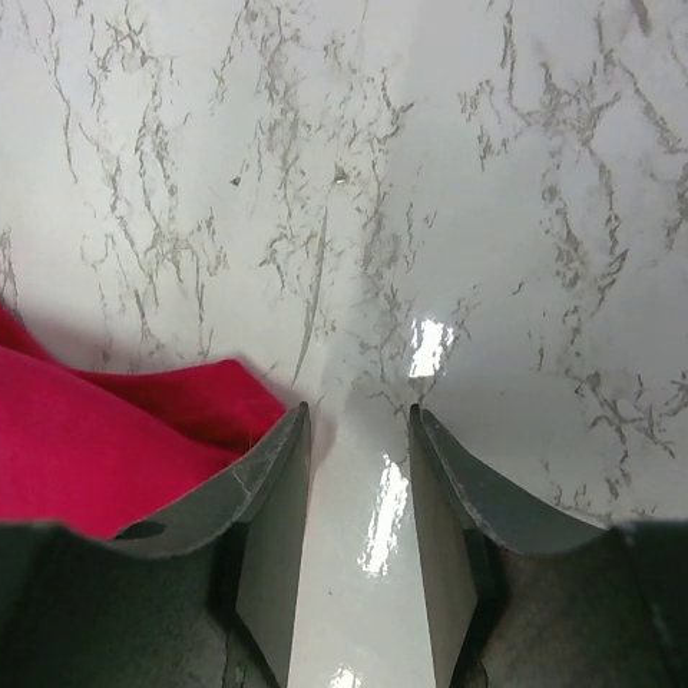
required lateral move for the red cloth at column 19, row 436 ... Left
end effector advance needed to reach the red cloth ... 17 mm
